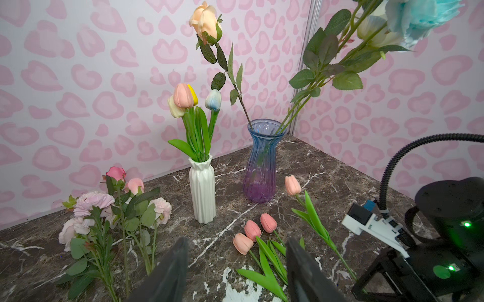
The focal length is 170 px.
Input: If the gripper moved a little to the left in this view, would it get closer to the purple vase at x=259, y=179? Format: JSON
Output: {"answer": "no"}
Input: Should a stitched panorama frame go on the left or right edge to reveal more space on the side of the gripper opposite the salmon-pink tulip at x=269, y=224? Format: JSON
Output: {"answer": "left"}
